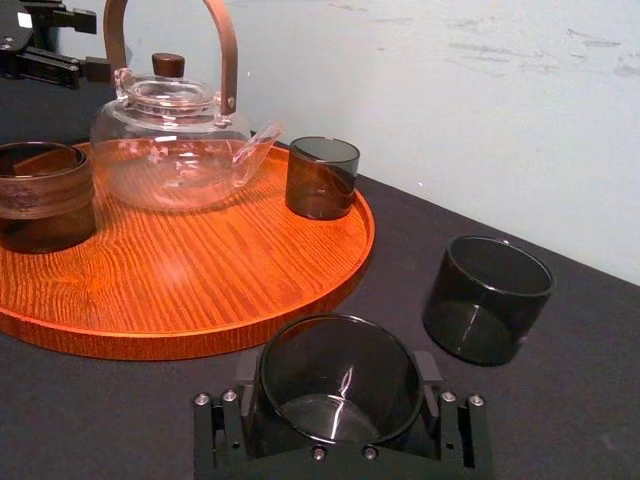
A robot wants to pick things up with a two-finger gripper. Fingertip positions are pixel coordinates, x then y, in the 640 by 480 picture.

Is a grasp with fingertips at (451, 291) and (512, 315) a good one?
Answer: No

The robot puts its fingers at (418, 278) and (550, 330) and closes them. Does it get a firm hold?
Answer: Yes

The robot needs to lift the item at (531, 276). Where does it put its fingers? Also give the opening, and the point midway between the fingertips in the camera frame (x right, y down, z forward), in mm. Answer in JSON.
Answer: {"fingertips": [[421, 269], [552, 328]], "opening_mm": 89, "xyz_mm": [107, 34, 261]}

